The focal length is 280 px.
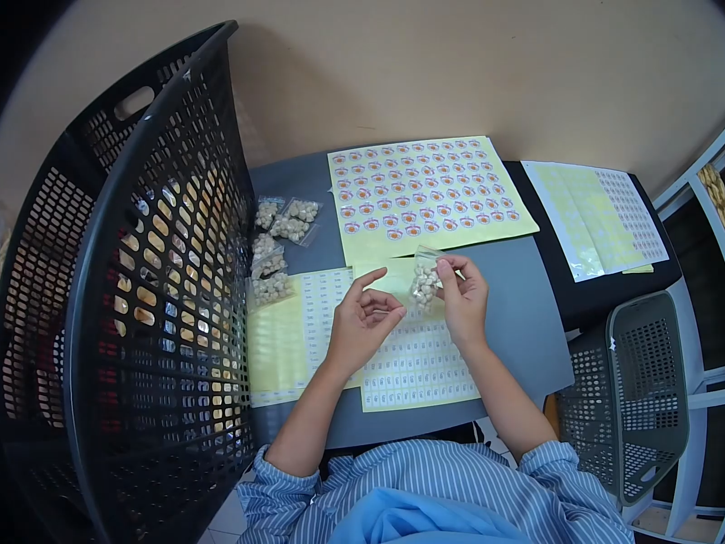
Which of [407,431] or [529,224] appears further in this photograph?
[529,224]

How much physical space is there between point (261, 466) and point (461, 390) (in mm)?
278

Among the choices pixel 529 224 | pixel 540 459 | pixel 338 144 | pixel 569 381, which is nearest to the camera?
pixel 540 459

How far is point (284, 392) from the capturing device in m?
0.345

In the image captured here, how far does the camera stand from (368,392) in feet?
1.116

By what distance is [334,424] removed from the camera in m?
0.327

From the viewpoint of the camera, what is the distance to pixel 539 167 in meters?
0.556

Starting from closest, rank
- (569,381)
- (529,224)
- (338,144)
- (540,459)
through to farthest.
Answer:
(540,459) < (569,381) < (529,224) < (338,144)

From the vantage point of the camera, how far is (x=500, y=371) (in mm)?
282

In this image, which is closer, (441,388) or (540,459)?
(540,459)

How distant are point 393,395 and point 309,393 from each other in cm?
11.2

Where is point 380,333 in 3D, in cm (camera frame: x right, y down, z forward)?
(1.9, 6.8, 30.7)

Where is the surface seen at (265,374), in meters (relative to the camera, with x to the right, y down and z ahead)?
(-0.141, 0.143, 0.362)

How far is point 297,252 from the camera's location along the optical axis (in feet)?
1.403

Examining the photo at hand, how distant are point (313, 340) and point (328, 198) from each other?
0.237 meters

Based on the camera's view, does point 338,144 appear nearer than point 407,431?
No

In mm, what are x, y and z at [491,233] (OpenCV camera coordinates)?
(204, -63, 410)

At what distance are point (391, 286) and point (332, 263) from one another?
9.5cm

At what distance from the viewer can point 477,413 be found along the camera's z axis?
32.0 centimetres

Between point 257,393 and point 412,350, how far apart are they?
0.227m

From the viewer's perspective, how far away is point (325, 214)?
449mm

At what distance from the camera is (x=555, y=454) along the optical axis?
219mm

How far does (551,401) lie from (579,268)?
20.40 inches
